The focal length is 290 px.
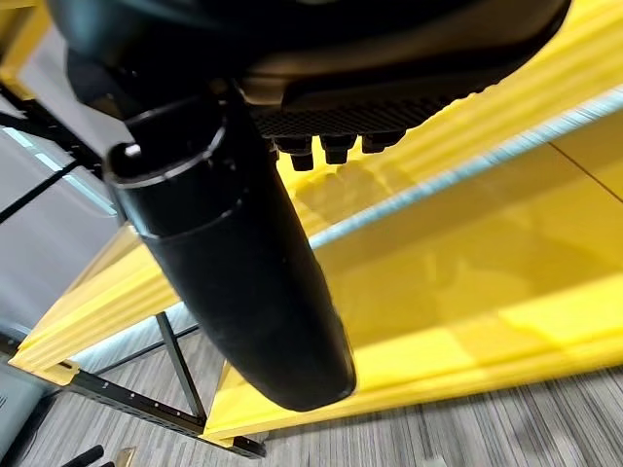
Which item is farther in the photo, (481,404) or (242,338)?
(481,404)

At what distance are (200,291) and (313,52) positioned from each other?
2.18 inches

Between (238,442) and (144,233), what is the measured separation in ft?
2.717

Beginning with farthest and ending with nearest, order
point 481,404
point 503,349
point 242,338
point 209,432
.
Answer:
point 209,432 → point 481,404 → point 503,349 → point 242,338

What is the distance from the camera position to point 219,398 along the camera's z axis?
714 millimetres

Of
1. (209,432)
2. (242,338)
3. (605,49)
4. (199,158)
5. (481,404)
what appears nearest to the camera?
(199,158)

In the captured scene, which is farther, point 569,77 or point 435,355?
point 435,355

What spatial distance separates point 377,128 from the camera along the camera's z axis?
78 mm

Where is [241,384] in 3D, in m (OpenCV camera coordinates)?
(-0.162, 0.344, 0.696)

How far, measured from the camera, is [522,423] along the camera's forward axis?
487 millimetres

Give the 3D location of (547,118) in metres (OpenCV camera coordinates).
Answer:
(0.139, -0.071, 0.172)

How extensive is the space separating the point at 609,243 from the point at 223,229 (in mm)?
550

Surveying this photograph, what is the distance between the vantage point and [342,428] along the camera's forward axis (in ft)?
2.184

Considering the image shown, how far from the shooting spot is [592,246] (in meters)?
0.413

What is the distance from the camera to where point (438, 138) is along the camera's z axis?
7.28 inches

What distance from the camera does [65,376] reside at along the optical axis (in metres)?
0.500

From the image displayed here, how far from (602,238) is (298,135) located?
1.741ft

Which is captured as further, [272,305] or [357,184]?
[357,184]

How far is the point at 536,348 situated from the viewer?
39.1 cm

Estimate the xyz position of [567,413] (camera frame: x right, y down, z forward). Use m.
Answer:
(0.412, 0.280, 0.461)

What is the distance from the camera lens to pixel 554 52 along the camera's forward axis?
159 millimetres

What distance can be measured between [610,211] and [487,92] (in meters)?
0.421

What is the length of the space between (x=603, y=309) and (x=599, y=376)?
0.190m
